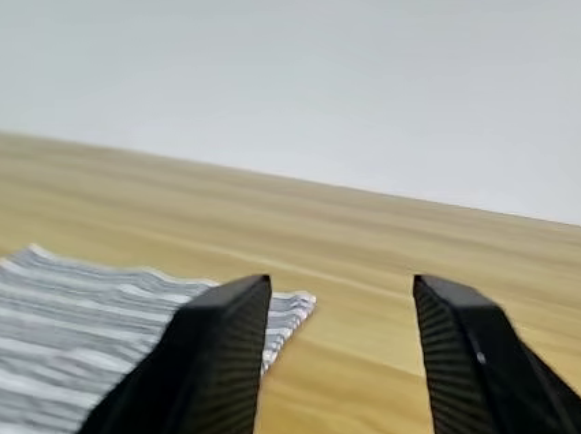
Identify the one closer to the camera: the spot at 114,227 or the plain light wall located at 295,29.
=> It's the spot at 114,227.
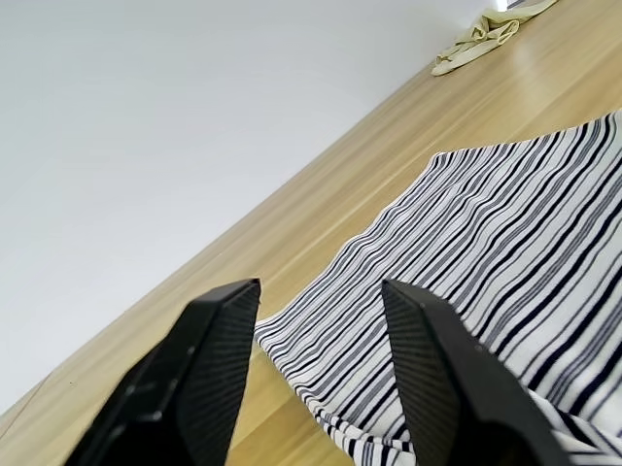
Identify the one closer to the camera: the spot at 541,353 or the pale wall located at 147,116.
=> It's the spot at 541,353.
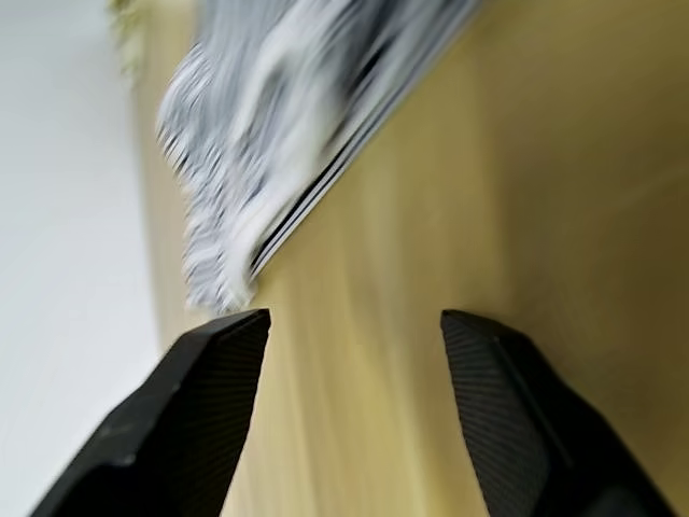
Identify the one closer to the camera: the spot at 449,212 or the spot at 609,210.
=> It's the spot at 609,210.
